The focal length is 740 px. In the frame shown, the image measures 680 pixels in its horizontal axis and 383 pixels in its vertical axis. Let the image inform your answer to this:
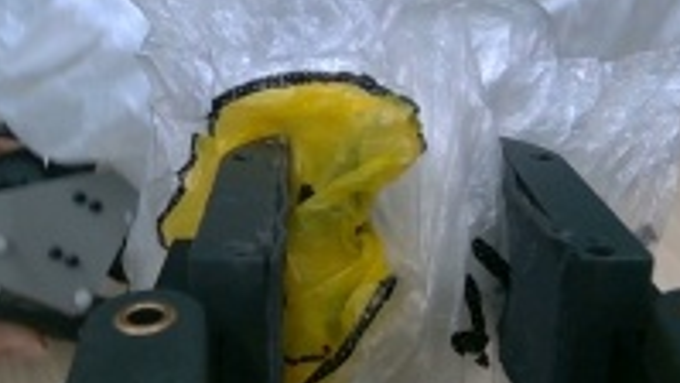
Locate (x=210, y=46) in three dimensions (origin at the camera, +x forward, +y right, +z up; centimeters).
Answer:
(14.1, -2.5, 2.8)

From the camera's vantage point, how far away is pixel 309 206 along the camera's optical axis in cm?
10.2

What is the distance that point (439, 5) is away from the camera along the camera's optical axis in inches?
5.46

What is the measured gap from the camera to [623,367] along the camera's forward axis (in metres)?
0.079

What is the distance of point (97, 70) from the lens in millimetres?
191

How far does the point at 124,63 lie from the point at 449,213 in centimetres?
11.4

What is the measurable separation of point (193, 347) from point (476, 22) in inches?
3.51

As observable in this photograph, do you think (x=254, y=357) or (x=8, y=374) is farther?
(x=8, y=374)

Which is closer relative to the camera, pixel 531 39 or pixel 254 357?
pixel 254 357

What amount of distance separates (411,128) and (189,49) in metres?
0.058

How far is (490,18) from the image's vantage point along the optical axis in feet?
0.441

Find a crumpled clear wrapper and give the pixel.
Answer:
(367, 251)

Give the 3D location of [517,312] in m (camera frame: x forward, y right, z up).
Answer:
(0.092, 0.022, -0.015)

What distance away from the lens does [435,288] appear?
0.099m

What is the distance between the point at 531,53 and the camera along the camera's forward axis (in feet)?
0.429

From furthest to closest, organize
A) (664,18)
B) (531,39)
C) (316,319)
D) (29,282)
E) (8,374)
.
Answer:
(8,374)
(29,282)
(664,18)
(531,39)
(316,319)

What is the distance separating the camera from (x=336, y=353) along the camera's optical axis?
0.326 ft
